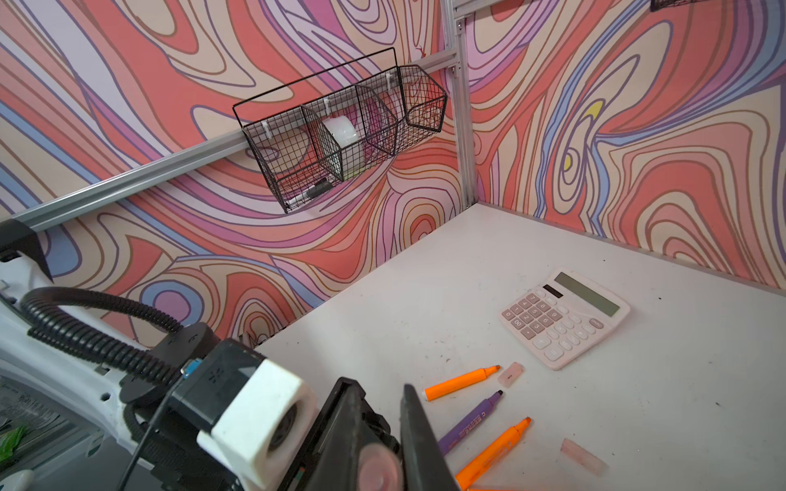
If something struck the calculator on its right as seen in the photo, would the calculator move toward the middle or the edge of the frame?
1) the edge
2) the middle
Answer: 2
If a grasp were aimed at the exact centre of this view, on which side of the gripper would the calculator be, left or right?
1) left
2) right
Answer: 2
